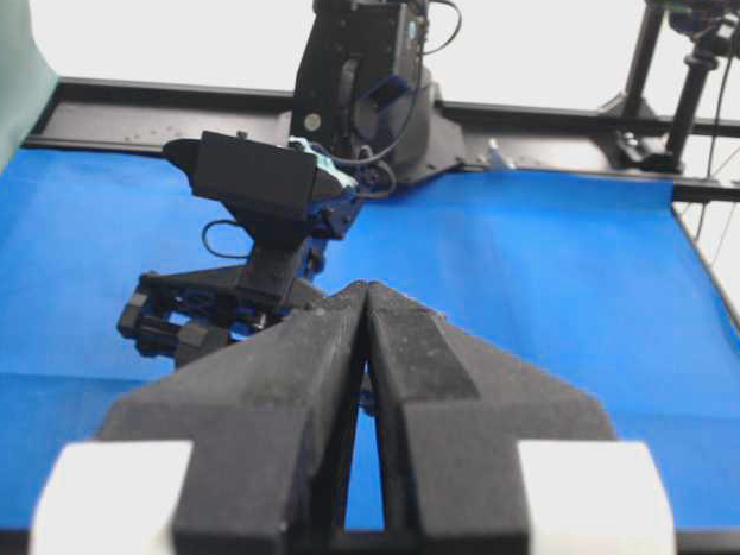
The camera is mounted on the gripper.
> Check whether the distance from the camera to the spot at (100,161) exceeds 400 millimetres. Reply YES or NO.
YES.
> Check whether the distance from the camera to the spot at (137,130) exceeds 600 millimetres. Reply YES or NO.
YES.
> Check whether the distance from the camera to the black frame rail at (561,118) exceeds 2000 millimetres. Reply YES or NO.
NO.
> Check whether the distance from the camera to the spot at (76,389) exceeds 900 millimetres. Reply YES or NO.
NO.
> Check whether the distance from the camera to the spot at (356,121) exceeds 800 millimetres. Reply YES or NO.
NO.
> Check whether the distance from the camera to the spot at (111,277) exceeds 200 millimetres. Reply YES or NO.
YES.
